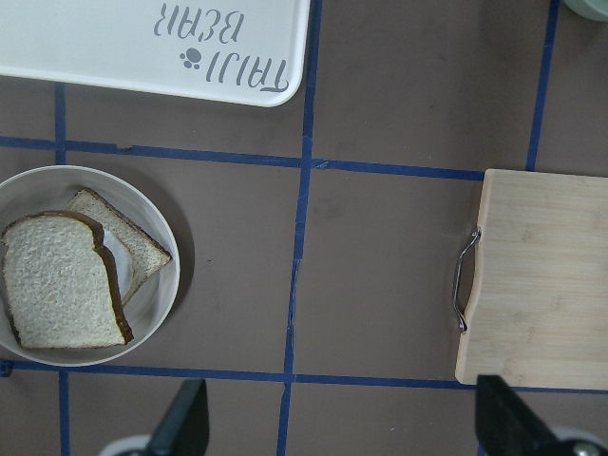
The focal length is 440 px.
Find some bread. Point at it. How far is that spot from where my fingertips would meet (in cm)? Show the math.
Where the fingertips would meet: at (338, 387), depth ≈ 16.0 cm
Bread: at (58, 265), depth ≈ 40.9 cm
Ahead = object depth - fingertip depth = 40.9 - 16.0 = 24.9 cm
Right of the fingertips ≈ -24.1 cm
Down from the fingertips ≈ -2.3 cm
Distance = √(ahead² + right² + down²) = √(24.9² + (-24.1)² + (-2.3)²) = 34.7 cm
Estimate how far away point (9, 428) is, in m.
0.489
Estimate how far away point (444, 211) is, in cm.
46.8
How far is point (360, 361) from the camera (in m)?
0.494
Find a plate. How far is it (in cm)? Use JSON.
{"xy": [41, 189], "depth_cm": 44.2}
